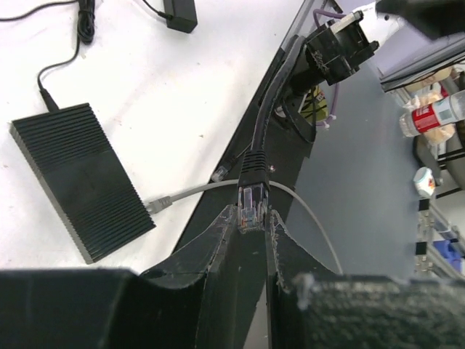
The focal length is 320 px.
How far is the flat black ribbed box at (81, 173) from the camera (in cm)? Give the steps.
Actual size ≈ 13.8 cm
Edges: (46, 113), (123, 245)
Size in pixels = sqrt((123 - 46)^2 + (245 - 113)^2) = 153 px
Distance = focal length * actual size / size in pixels = 320 * 13.8 / 153 = 28.9 cm
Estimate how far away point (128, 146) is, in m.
0.347
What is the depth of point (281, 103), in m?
0.504
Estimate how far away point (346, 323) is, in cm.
3.0
